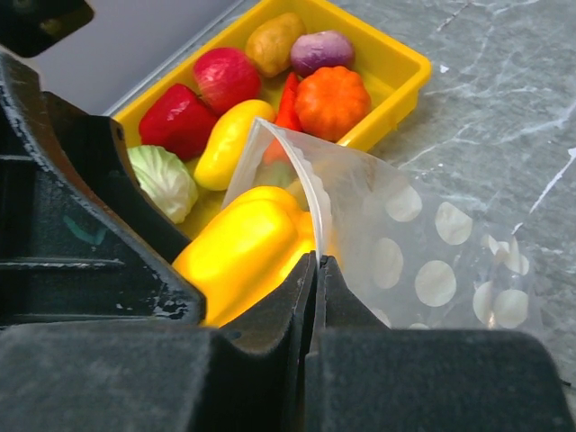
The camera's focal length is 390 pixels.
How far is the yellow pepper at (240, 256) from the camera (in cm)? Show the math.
Physical size ≈ 5.4 cm
Edges: (204, 293), (296, 202)
Apparent size = √((296 - 204)² + (293 - 202)²) = 129 px
Distance from the camera = focal length × physical size / apparent size = 390 × 5.4 / 129 = 16.3 cm
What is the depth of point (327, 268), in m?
0.13
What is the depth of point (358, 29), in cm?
44.4
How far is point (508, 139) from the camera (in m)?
0.42
